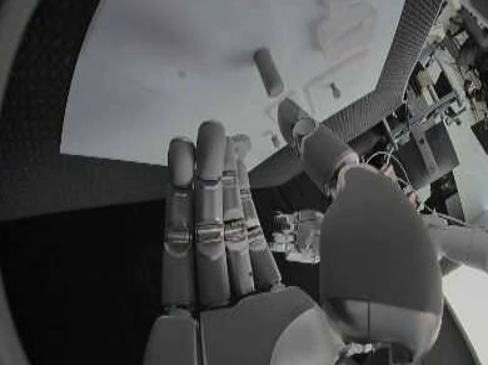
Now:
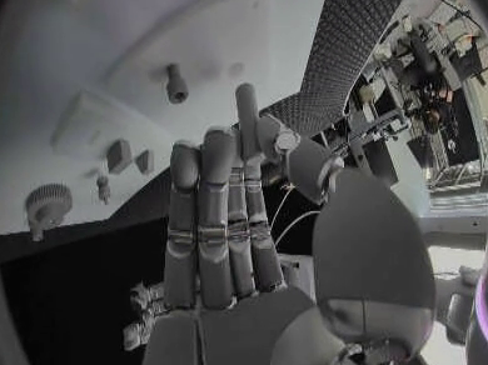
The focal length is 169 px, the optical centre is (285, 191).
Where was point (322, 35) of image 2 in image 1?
[387, 59]
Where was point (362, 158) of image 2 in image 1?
[423, 142]
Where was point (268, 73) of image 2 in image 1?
[361, 81]
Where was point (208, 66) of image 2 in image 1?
[340, 81]
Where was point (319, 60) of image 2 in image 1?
[386, 70]
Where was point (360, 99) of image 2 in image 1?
[418, 85]
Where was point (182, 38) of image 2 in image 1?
[338, 72]
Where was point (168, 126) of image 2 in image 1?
[312, 110]
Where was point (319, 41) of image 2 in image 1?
[386, 62]
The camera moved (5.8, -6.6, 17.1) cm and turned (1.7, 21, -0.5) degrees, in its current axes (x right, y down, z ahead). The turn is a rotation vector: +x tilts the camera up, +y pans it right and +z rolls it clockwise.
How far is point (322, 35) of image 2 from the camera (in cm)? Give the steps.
In image 1: (387, 59)
Lens distortion: too large to triangulate
Depth by eye ≈ 15.5 cm
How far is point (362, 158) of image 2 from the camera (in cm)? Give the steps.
In image 1: (423, 142)
Lens distortion: too large to triangulate
Depth by eye ≈ 115.1 cm
